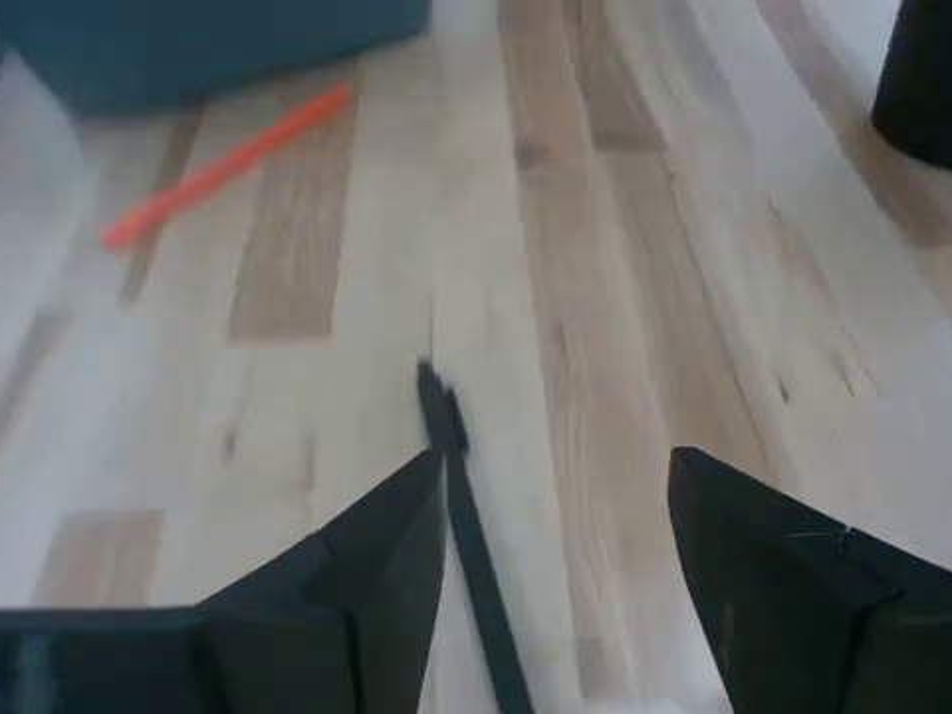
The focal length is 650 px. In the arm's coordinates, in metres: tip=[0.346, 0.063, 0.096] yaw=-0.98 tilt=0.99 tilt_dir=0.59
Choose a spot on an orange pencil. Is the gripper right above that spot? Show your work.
Orange pencil: at (322, 108)
Going straight down, the gripper lands at: (531, 636)
Gap right in the image ~ -0.112 m
Gap up in the image ~ 0.289 m
Image right, in the arm's axes = (cos(yaw), sin(yaw)) = (cos(-0.98), sin(-0.98)) = (0.557, -0.830)
Image up, in the arm's axes = (-sin(yaw), cos(yaw)) = (0.830, 0.557)
Move = gap right * image right + gap up * image up = -0.112 * (0.557, -0.830) + 0.289 * (0.830, 0.557) = (0.177, 0.254) m
New position = tip + move = (0.346, 0.063) + (0.177, 0.254) = (0.523, 0.317) m
Length of the move = sqrt(0.177**2 + 0.254**2) = 0.310 m
Lined up (within 0.02 m)? 0.310 >= 0.02, so no
